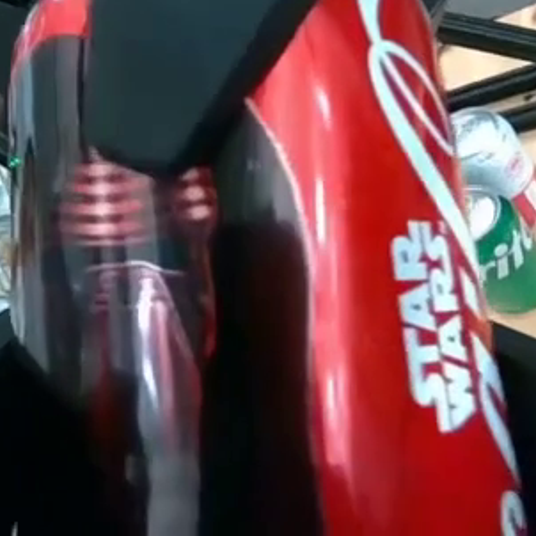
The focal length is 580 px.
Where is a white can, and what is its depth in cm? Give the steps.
Pixel: (497, 165)
Opposite edges: (460, 111), (534, 226)
Size in the image = √((534 − 460)² + (226 − 111)²) = 137 px
Real size ≈ 12.0 cm
Distance from the camera = focal length × real size ÷ size in the image = 580 × 12.0 ÷ 137 = 50.8 cm
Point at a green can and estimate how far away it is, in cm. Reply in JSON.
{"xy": [519, 268], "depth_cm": 44.0}
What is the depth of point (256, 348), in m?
0.07
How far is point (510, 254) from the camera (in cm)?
43.0
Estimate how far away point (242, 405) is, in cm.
6.8
